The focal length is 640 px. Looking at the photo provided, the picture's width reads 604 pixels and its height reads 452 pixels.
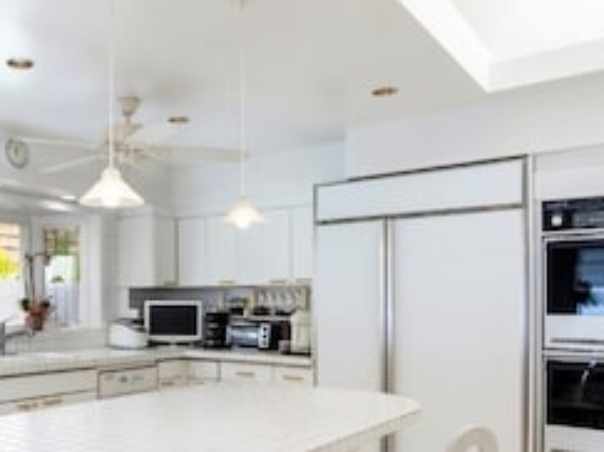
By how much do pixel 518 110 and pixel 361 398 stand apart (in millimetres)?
2151

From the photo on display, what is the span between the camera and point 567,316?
376 cm

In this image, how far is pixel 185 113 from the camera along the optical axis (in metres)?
3.89

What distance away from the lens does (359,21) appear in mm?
2872

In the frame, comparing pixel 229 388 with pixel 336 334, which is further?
pixel 336 334

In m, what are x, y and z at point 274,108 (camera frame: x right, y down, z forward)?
(-0.21, -0.66, 3.96)

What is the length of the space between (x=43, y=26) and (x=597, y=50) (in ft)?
8.63

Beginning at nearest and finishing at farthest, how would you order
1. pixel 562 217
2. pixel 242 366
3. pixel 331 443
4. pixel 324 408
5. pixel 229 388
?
pixel 331 443 < pixel 324 408 < pixel 229 388 < pixel 562 217 < pixel 242 366

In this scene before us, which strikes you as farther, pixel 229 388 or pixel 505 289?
pixel 505 289

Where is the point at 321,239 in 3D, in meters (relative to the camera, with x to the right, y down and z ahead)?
(0.08, 0.11, 4.43)

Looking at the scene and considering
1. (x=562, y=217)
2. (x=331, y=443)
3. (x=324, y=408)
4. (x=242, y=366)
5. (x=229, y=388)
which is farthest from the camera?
(x=242, y=366)

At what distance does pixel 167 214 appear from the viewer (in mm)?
5275

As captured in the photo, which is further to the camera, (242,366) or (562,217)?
(242,366)

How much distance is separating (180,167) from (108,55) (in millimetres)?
2501

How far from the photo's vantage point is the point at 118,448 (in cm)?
151

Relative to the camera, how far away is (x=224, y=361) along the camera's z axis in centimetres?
469

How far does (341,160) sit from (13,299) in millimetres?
2608

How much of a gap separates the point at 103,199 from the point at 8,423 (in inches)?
32.8

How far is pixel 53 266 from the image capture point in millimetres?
4870

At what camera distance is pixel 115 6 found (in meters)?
2.51

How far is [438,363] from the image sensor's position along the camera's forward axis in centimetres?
397

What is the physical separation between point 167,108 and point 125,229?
167cm

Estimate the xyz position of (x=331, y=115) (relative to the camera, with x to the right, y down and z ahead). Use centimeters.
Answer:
(12, -64, 421)
